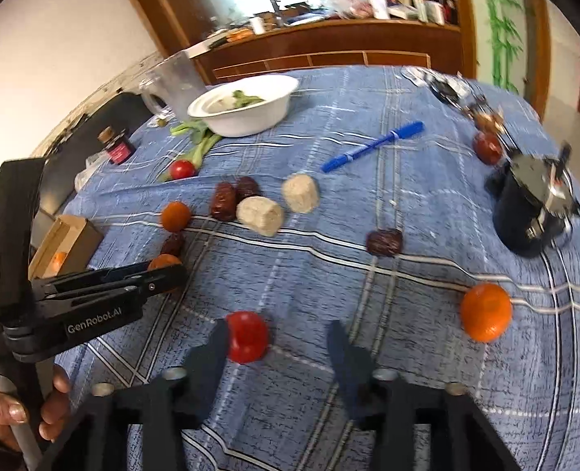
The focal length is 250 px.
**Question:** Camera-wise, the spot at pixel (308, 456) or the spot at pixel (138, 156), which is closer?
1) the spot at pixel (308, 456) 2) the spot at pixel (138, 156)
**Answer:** 1)

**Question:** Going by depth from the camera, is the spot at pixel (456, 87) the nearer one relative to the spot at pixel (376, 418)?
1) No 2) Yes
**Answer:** 1)

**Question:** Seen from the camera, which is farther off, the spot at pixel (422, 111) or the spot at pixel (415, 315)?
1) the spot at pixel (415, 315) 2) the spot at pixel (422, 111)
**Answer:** 2)

